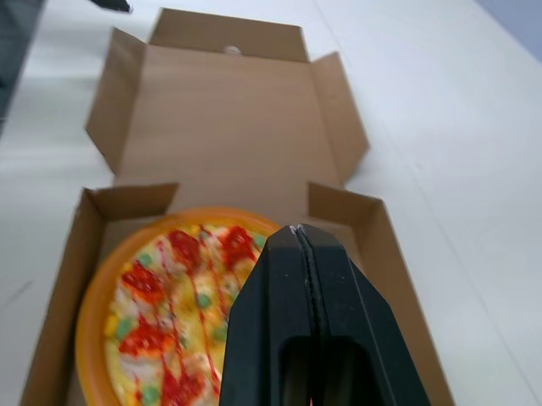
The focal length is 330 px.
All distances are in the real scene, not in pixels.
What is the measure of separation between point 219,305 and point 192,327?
2.3cm

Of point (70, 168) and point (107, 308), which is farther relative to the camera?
point (70, 168)

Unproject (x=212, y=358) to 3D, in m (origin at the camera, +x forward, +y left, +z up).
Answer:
(0.204, 0.038, -0.095)

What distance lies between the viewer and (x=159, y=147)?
31.2 centimetres

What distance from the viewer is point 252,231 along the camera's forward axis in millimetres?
263

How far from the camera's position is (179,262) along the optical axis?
228 mm

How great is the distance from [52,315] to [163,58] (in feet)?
1.02

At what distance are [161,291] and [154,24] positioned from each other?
1.206 feet

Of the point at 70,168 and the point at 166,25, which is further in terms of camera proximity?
the point at 166,25

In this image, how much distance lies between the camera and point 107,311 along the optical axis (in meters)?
0.21

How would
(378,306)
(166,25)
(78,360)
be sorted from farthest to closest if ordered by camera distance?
(166,25) > (78,360) > (378,306)

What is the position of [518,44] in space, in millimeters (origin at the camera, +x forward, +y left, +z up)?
(592, -444, 290)

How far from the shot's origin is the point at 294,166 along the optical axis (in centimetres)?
32.7

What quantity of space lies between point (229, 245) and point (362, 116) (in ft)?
0.80

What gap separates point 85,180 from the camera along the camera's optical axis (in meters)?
0.28

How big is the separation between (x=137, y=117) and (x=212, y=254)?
17.5 centimetres

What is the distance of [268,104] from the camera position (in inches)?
14.69

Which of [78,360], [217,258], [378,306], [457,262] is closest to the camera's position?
[378,306]

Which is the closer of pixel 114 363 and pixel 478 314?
pixel 114 363

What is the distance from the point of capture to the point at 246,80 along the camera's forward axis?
0.39 meters

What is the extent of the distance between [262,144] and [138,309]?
0.20m

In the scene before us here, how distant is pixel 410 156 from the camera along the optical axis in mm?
368

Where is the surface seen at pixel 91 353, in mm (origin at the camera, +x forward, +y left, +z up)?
(191, 106, -87)
